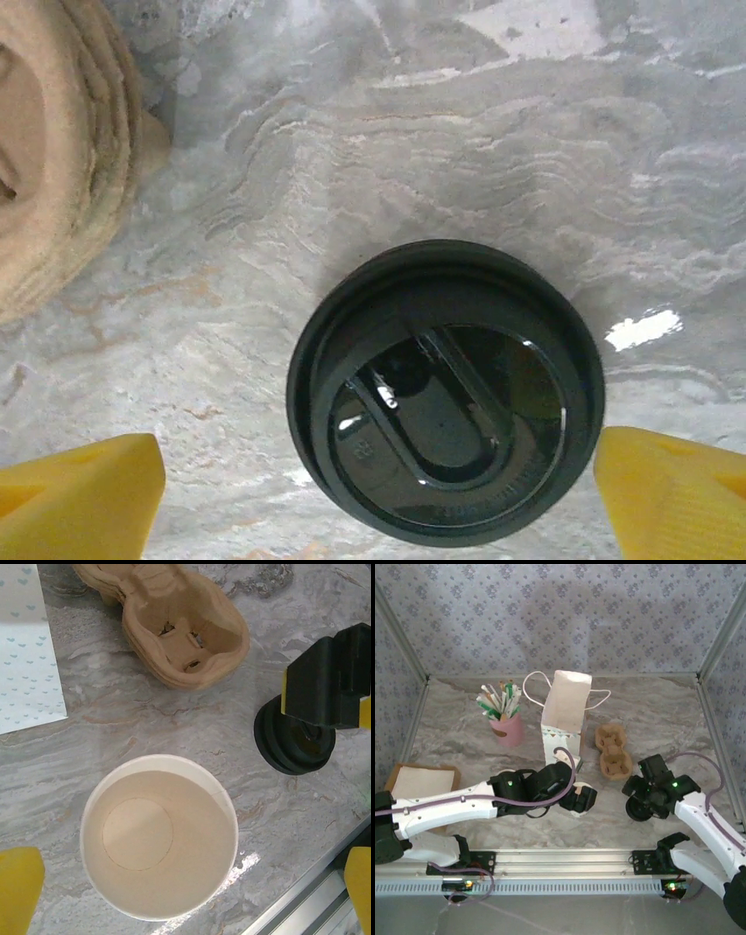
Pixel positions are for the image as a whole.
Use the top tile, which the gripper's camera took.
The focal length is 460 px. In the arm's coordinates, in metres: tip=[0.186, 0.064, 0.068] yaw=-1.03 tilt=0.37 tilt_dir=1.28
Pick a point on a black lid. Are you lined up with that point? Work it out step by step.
Black lid: at (445, 391)
Going straight down, the gripper lands at: (404, 400)
Error right in the picture ≈ 0.010 m
Error up in the picture ≈ 0.003 m
Picture right, in the arm's axes = (cos(yaw), sin(yaw)) = (cos(-1.03), sin(-1.03)) = (0.515, -0.857)
Picture up, in the arm's axes = (-sin(yaw), cos(yaw)) = (0.857, 0.515)
Move = error right · picture right + error up · picture up = 0.010 · (0.515, -0.857) + 0.003 · (0.857, 0.515) = (0.008, -0.007) m
Target = tip + move = (0.186, 0.064) + (0.008, -0.007) = (0.194, 0.057) m
Length of the move = √(0.008² + (-0.007)²) = 0.011 m
Lined up (within 0.02 m)? 0.011 < 0.02, so yes
